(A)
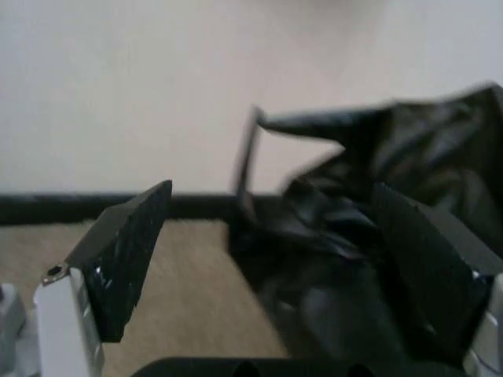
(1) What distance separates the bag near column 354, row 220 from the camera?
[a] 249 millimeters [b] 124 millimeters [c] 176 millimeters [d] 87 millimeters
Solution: c
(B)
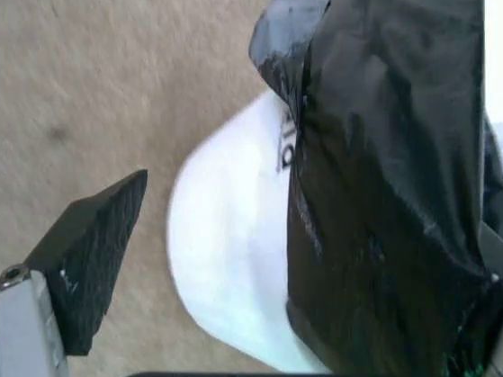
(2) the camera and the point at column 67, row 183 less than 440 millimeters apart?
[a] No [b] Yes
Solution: b
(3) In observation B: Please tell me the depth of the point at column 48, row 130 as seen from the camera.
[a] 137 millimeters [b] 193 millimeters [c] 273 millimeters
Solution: c
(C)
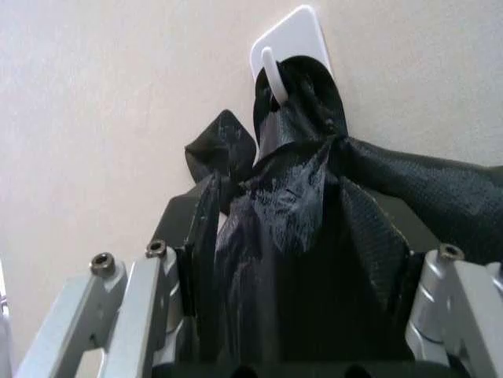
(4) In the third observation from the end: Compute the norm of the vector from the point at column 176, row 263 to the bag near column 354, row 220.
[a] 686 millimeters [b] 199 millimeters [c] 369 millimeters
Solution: c
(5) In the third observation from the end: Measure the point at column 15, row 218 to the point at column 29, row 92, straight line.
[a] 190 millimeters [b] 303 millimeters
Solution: a
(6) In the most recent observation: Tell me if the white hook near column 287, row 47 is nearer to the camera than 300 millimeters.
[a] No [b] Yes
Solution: b
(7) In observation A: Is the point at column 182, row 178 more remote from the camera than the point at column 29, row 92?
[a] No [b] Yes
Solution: b
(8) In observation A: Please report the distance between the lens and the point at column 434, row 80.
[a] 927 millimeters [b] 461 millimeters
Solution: b
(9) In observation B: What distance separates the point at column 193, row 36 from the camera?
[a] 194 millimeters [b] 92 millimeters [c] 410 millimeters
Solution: c
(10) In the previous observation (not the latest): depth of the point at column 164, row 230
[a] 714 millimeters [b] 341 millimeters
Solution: b
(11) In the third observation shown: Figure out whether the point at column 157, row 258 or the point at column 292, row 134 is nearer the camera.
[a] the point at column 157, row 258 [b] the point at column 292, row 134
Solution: a
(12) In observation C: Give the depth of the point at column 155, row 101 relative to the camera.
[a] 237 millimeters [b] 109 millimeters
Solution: a
